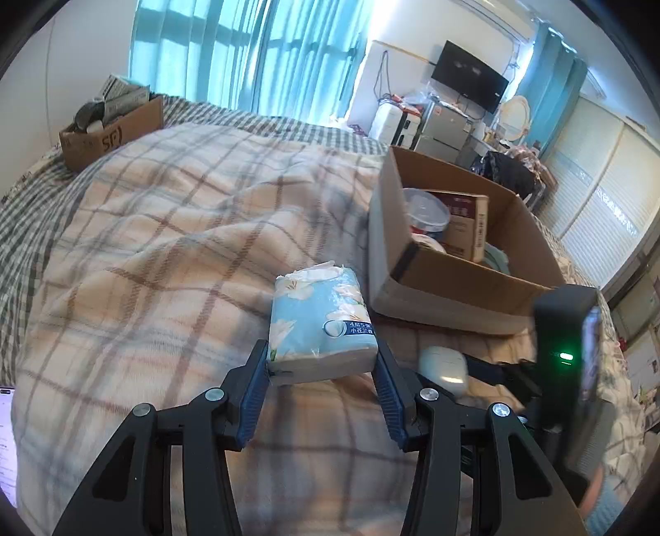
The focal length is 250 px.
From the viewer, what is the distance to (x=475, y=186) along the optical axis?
0.286 m

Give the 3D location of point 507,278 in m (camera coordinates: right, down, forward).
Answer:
(0.155, -0.003, 0.168)

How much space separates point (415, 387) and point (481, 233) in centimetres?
21.7

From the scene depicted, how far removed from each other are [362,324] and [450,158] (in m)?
2.206

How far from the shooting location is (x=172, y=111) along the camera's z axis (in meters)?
0.435

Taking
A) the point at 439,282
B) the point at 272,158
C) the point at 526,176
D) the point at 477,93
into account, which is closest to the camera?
the point at 439,282

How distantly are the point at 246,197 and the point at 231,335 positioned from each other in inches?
6.35

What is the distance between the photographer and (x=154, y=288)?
0.141 m

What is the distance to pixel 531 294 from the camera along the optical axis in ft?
0.579

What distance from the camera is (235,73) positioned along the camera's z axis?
1.272 m

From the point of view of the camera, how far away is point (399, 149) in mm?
271

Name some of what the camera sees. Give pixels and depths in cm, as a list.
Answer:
- light-blue tissue pack (319, 325): 11.3 cm
- pale cloth (497, 259): 27.9 cm
- cardboard box (437, 297): 19.7 cm

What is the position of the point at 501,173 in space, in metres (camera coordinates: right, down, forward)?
(1.041, -0.622, 1.085)

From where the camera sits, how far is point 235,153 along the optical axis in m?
0.338

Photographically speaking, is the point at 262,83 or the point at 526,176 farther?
the point at 262,83

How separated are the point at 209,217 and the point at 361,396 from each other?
0.205 m

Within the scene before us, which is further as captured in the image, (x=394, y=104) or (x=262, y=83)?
(x=262, y=83)

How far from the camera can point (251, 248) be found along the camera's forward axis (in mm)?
188
